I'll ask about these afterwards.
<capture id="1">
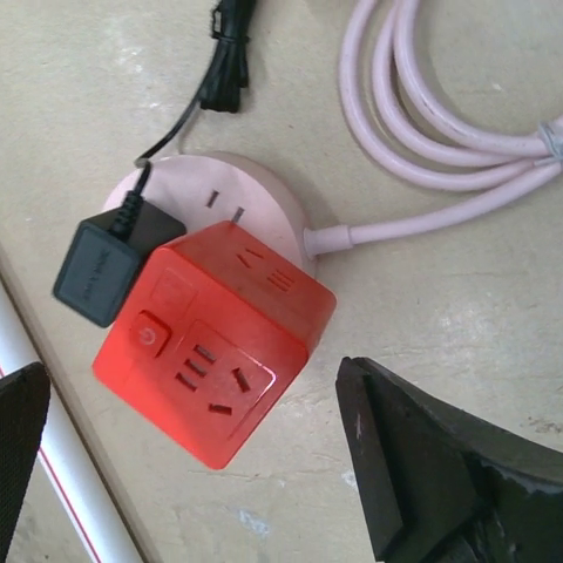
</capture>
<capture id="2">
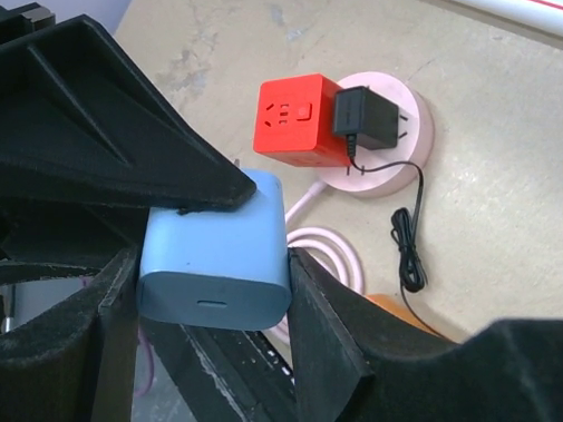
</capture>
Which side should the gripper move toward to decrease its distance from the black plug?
Right
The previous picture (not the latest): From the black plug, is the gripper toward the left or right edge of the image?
Right
